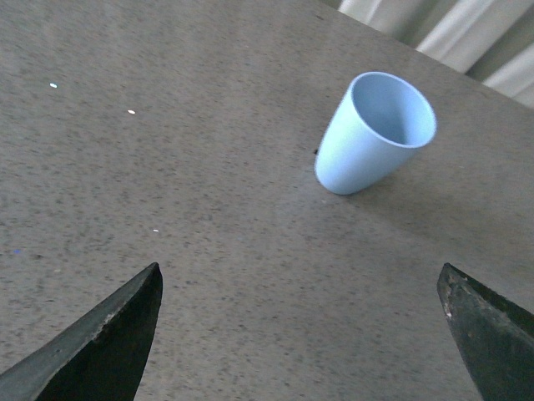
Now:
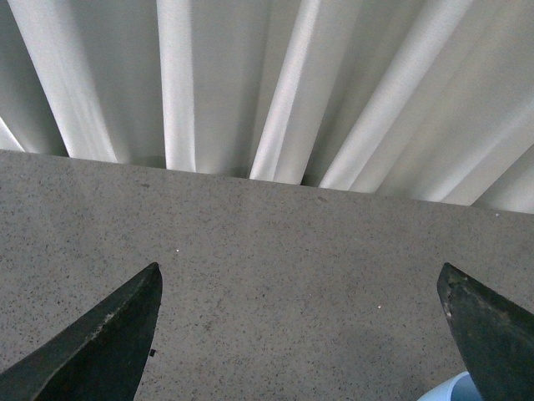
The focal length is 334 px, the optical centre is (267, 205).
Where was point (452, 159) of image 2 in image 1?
out of view
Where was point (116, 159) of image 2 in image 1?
out of view
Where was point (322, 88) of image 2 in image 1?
out of view
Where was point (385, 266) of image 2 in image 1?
out of view
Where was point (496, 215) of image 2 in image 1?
out of view
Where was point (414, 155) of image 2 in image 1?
out of view
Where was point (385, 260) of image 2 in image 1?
out of view
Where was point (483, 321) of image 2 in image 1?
on the gripper
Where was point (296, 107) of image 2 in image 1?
out of view
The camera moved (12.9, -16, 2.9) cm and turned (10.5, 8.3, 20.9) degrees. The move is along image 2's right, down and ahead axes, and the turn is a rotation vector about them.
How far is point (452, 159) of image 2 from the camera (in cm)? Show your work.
Same point in image 1: out of view, so can't triangulate
Depth ≈ 52.7 cm
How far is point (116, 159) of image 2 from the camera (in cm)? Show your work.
Same point in image 1: out of view, so can't triangulate
Depth ≈ 53.3 cm
